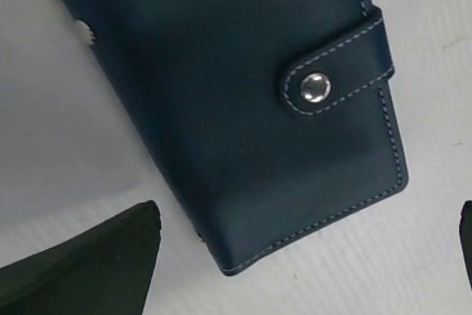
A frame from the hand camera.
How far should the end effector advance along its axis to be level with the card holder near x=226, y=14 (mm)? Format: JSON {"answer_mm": 35}
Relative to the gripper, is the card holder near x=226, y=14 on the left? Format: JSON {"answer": true}
